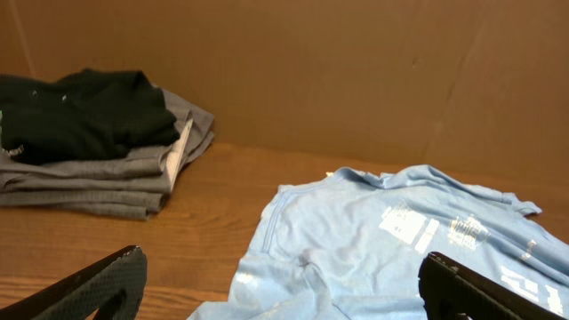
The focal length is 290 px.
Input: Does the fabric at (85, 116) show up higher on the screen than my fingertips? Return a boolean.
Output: True.
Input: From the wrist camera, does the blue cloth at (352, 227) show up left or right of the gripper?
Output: Right.
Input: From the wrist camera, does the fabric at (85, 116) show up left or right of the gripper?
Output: Left.
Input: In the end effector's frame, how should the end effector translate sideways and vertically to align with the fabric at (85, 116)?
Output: Left: 27.2 centimeters / down: 4.5 centimeters.
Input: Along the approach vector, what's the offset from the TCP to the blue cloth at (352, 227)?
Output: 26.7 centimeters.
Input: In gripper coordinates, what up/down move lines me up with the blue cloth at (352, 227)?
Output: Down: 20.1 centimeters.
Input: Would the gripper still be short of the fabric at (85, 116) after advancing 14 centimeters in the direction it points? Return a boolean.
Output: True
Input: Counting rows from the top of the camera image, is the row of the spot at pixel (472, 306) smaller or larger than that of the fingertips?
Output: Larger.
